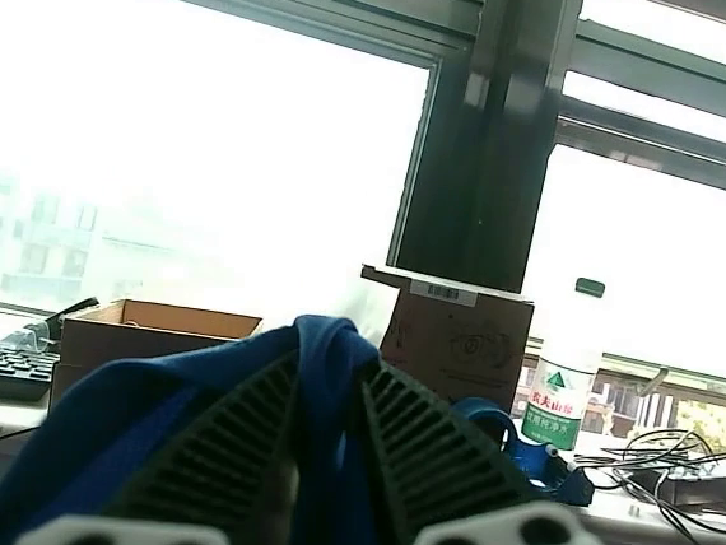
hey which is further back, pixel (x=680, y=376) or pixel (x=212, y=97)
Pixel (x=680, y=376).

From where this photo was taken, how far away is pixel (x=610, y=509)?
590 mm.

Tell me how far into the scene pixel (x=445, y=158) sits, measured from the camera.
757 mm.

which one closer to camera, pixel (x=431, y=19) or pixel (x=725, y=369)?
Pixel (x=431, y=19).

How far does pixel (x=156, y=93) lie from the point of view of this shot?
806 mm.

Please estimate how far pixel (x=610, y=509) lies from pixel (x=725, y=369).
564 mm.

